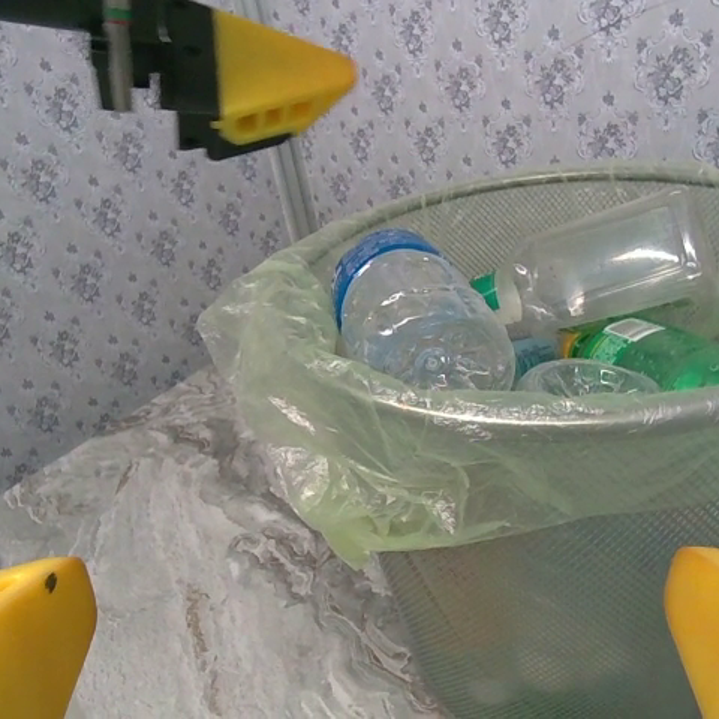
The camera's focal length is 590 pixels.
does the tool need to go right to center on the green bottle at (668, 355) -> Yes.
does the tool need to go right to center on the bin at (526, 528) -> Yes.
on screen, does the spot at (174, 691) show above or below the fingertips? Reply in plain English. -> In the camera image, the spot at (174, 691) is below the fingertips.
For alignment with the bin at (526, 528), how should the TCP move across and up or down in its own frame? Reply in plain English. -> The alignment correction needed for the bin at (526, 528) in the tool frame is 5.2 cm right and 6.8 cm down.
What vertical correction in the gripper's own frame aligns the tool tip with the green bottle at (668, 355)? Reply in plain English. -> For the arm to point straight at the green bottle at (668, 355), its up/down shift in the gripper's frame is 4.0 cm down.
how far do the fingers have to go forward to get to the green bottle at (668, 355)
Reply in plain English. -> The gripper's remaining advance to be level with the green bottle at (668, 355) is 17.2 cm.
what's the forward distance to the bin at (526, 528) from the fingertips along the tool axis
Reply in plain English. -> Moving straight along its axis, the tool tip reaches the level of the bin at (526, 528) after 8.9 cm.
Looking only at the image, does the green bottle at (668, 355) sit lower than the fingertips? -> No.
